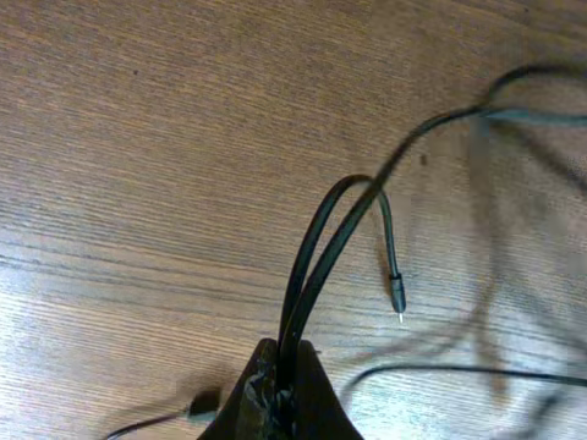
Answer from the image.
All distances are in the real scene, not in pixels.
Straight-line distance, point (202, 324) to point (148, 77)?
~12.2 cm.
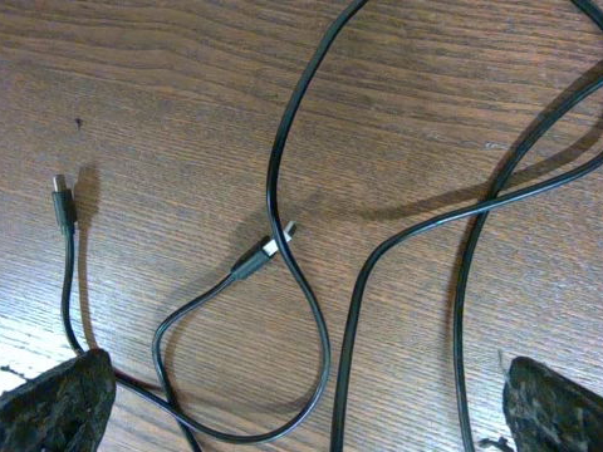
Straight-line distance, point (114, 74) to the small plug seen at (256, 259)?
~10.6 cm.
